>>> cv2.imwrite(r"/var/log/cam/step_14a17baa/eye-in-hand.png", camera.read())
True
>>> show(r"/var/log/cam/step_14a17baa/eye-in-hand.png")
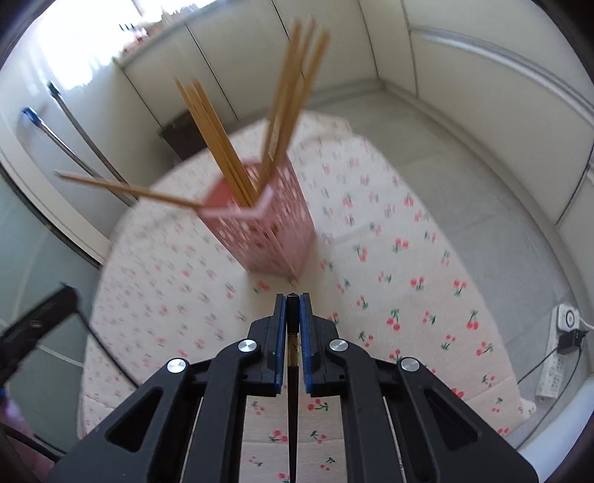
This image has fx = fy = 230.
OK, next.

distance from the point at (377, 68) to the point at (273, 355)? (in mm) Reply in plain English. The Euclidean distance from the point at (377, 68) to the point at (273, 355) measures 1352 mm.
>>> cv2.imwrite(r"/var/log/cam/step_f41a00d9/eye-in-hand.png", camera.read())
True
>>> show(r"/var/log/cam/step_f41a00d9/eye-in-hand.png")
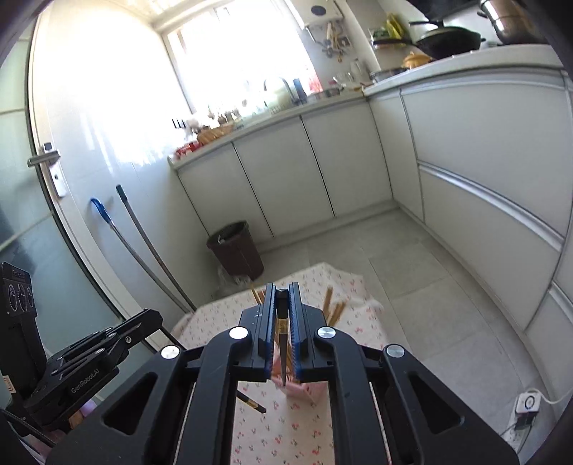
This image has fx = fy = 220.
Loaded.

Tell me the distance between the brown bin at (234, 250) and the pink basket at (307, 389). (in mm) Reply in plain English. The brown bin at (234, 250) and the pink basket at (307, 389) are 892 mm apart.
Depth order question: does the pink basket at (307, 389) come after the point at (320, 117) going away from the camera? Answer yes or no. No.
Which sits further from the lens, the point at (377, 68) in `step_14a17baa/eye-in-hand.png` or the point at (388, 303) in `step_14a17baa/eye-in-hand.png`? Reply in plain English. Given the point at (388, 303) in `step_14a17baa/eye-in-hand.png` and the point at (377, 68) in `step_14a17baa/eye-in-hand.png`, the farther one from the lens is the point at (377, 68) in `step_14a17baa/eye-in-hand.png`.
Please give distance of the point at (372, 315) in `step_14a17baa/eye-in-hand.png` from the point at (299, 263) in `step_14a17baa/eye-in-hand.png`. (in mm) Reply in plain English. Straight-line distance, the point at (372, 315) in `step_14a17baa/eye-in-hand.png` to the point at (299, 263) in `step_14a17baa/eye-in-hand.png`: 91 mm.
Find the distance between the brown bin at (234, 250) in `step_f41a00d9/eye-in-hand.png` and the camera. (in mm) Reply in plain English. From the lens, the brown bin at (234, 250) in `step_f41a00d9/eye-in-hand.png` is about 1122 mm away.
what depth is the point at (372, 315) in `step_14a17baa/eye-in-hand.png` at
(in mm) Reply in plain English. From the lens, the point at (372, 315) in `step_14a17baa/eye-in-hand.png` is about 189 mm away.
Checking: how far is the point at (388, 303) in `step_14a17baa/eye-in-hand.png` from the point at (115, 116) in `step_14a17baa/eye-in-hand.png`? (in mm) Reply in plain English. Going straight from the point at (388, 303) in `step_14a17baa/eye-in-hand.png` to the point at (115, 116) in `step_14a17baa/eye-in-hand.png` covers 1150 mm.
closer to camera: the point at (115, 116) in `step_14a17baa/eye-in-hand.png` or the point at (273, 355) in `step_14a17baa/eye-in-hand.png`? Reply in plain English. From the camera's viewpoint, the closer of the point at (115, 116) in `step_14a17baa/eye-in-hand.png` and the point at (273, 355) in `step_14a17baa/eye-in-hand.png` is the point at (273, 355) in `step_14a17baa/eye-in-hand.png`.
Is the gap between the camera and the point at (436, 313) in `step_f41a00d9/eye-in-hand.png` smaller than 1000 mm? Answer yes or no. Yes.
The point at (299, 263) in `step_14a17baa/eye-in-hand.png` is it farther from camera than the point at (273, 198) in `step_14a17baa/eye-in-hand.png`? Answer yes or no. Yes.
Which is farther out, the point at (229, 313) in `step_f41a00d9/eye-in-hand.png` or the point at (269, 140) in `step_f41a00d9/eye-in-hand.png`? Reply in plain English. Looking at the point at (229, 313) in `step_f41a00d9/eye-in-hand.png` and the point at (269, 140) in `step_f41a00d9/eye-in-hand.png`, the one further back is the point at (269, 140) in `step_f41a00d9/eye-in-hand.png`.
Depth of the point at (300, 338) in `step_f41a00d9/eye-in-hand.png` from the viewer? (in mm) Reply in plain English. Relative to the camera, the point at (300, 338) in `step_f41a00d9/eye-in-hand.png` sits at a depth of 76 mm.
